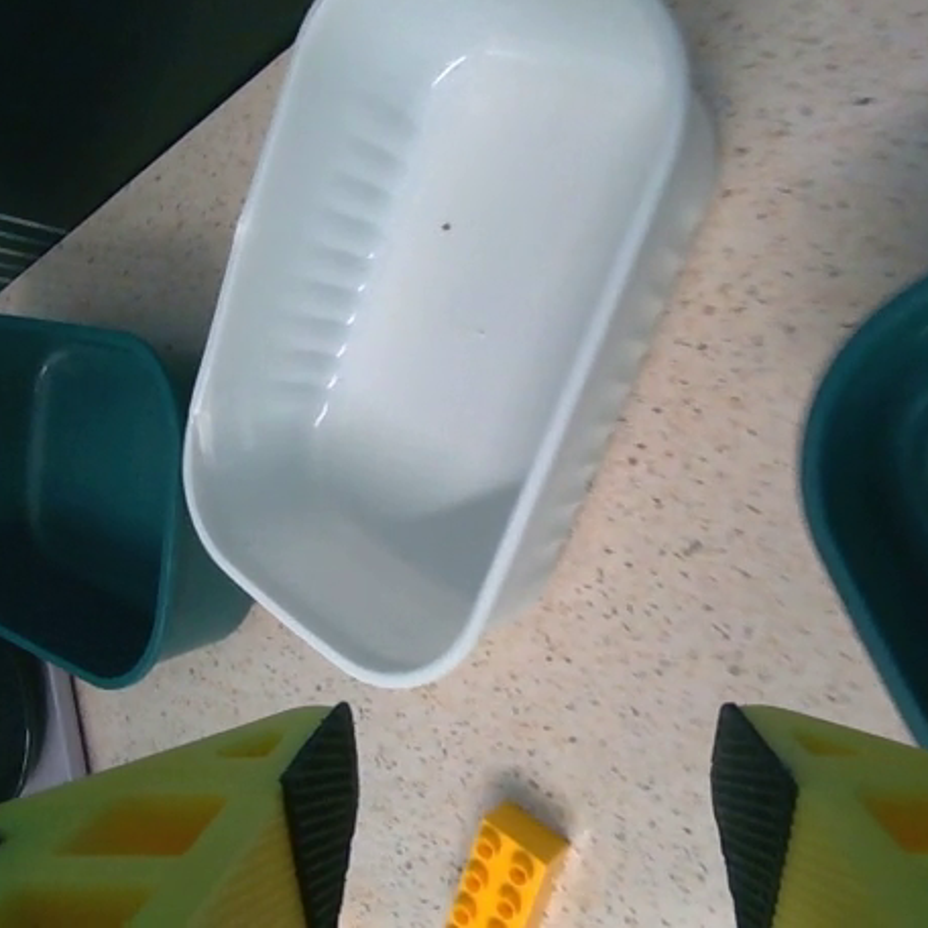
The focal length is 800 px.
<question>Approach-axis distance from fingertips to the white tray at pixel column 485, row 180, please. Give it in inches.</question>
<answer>About 10.6 in, forward only.</answer>
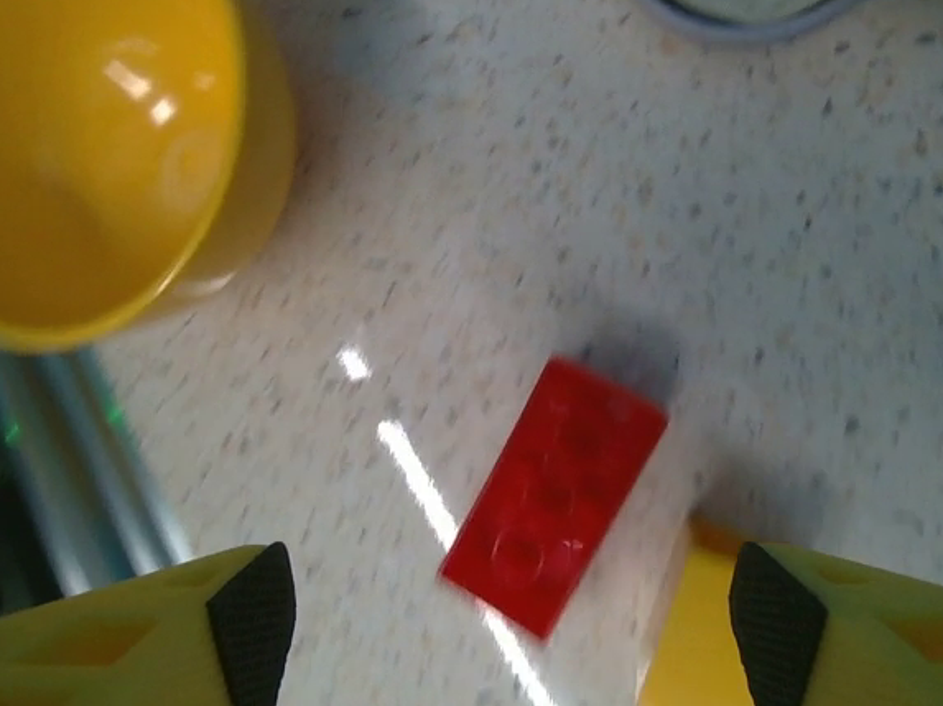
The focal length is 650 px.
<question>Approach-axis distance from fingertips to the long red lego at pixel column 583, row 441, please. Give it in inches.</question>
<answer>About 2.3 in, forward only.</answer>
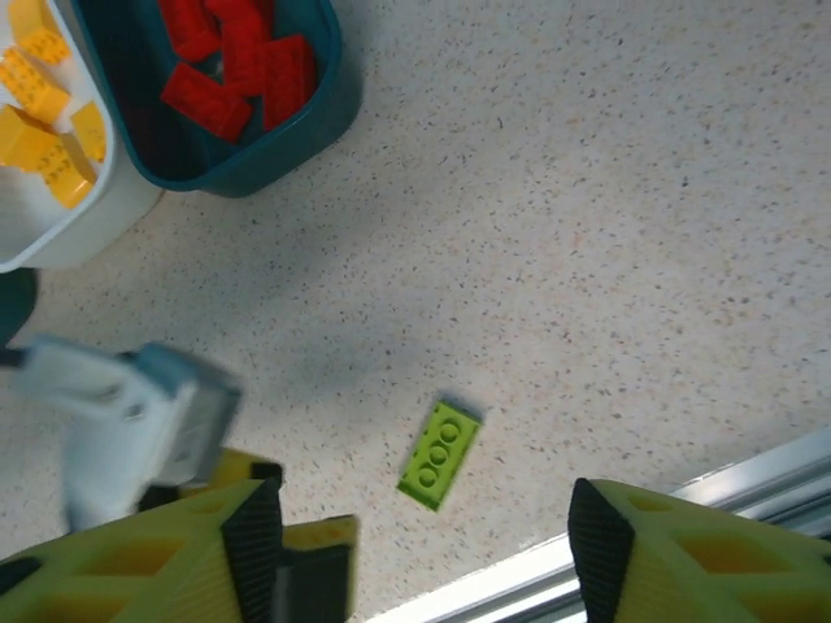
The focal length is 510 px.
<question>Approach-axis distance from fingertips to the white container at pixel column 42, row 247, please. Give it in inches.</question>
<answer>About 10.6 in, forward only.</answer>
